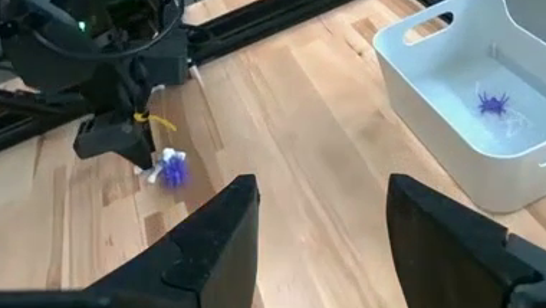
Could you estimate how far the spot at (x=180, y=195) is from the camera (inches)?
19 in.
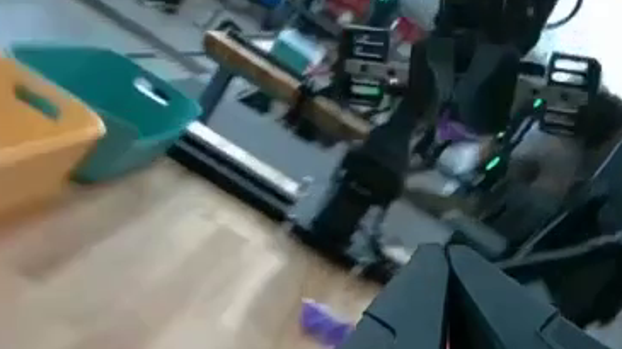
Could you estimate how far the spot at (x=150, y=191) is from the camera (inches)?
25 in.
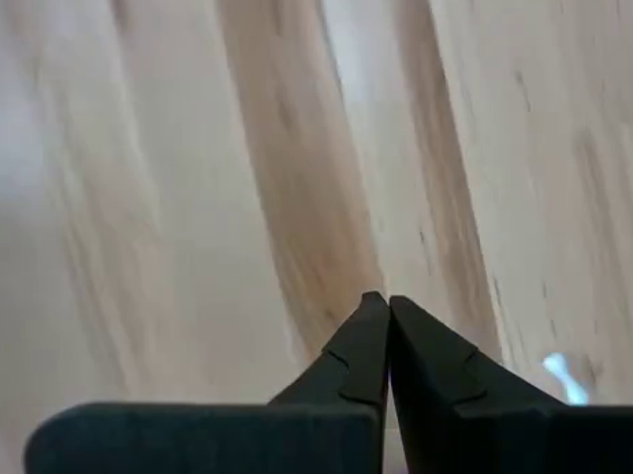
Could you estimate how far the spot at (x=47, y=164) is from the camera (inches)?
8 in.
